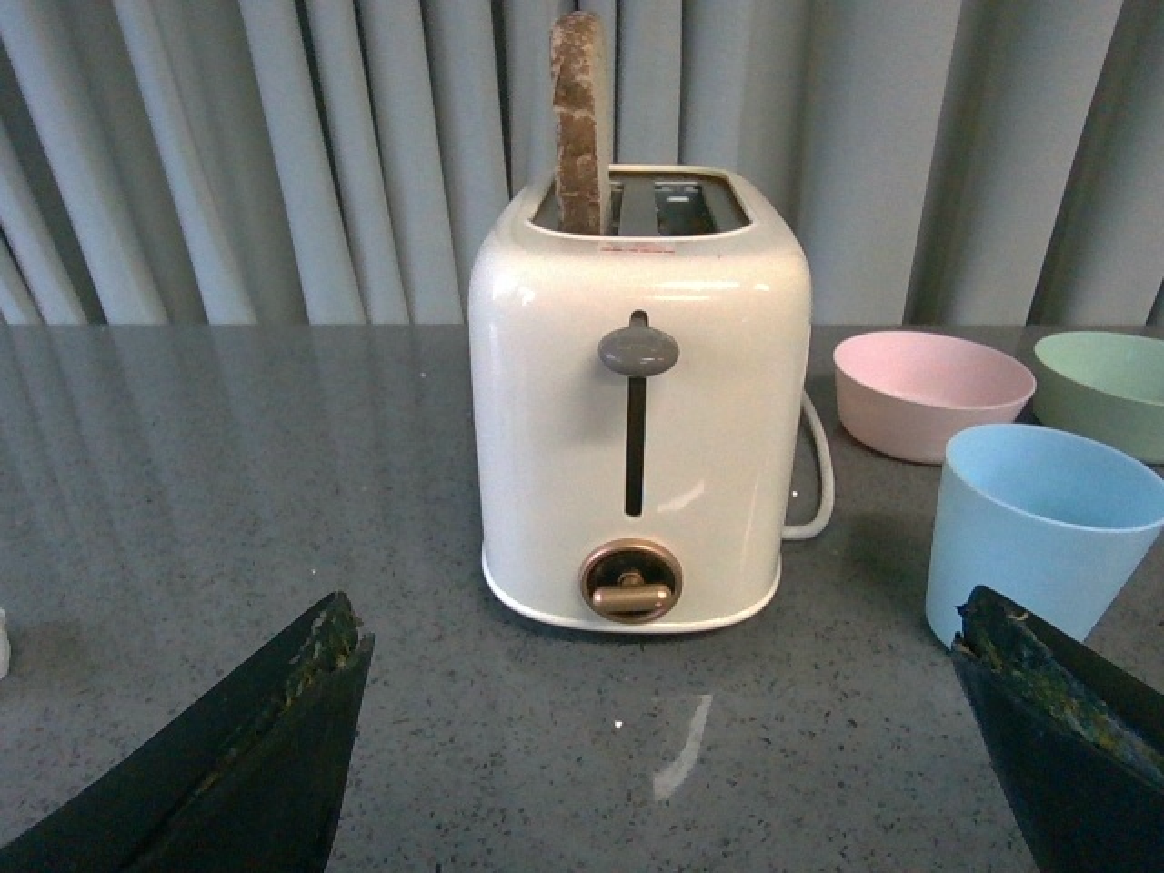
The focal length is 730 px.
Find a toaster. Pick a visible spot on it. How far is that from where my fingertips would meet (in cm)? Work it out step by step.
Where the fingertips would meet: pixel (644, 599), depth: about 10.2 cm
Toaster: pixel (641, 350), depth: about 21.6 cm
Ahead = object depth - fingertip depth = 21.6 - 10.2 = 11.4 cm
Right of the fingertips: about 0.9 cm
Down from the fingertips: about -5.0 cm
Straight-line distance = sqrt(ahead^2 + right^2 + down^2) = sqrt(11.4^2 + 0.9^2 + (-5.0)^2) = 12.5 cm
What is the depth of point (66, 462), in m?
0.44
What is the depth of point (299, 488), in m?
0.42
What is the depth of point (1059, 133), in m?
0.55
